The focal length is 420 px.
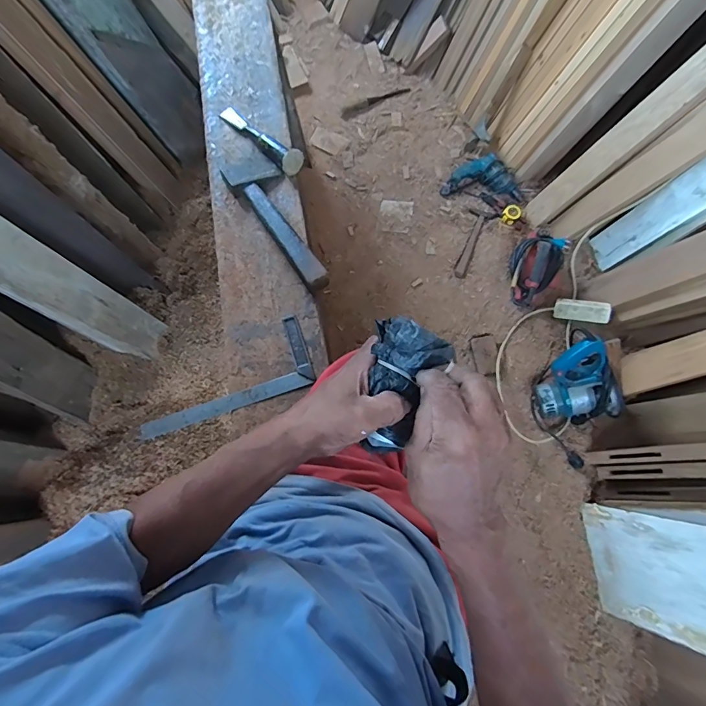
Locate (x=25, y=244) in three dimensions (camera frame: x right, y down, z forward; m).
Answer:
(-0.704, -0.233, 0.906)

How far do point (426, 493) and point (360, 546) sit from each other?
0.194 metres

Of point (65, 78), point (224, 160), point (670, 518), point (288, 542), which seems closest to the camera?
point (288, 542)

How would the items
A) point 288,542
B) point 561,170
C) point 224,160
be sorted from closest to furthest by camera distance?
point 288,542, point 224,160, point 561,170

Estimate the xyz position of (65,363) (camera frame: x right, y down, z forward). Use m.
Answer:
(-0.678, 0.025, 0.993)

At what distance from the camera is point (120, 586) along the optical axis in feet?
1.080

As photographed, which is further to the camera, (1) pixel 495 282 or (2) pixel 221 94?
(1) pixel 495 282

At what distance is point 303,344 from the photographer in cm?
74.4

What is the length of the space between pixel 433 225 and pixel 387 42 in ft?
2.788

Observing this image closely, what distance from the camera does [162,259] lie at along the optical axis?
1.280m

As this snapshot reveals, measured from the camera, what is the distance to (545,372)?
4.368ft

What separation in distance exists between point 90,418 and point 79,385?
0.275ft

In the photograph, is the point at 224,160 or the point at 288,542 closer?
the point at 288,542

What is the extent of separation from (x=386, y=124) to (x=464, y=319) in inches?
34.61

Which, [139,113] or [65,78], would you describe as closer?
[65,78]

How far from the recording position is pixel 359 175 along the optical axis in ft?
5.366

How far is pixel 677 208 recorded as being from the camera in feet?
4.009

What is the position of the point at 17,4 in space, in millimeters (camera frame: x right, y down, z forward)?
(-815, -844, 1023)

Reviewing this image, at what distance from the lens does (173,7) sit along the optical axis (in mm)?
1423

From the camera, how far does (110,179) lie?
3.811 ft

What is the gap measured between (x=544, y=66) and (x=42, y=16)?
1.439 metres

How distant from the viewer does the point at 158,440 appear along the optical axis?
1.006 metres

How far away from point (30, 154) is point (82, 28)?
451 mm
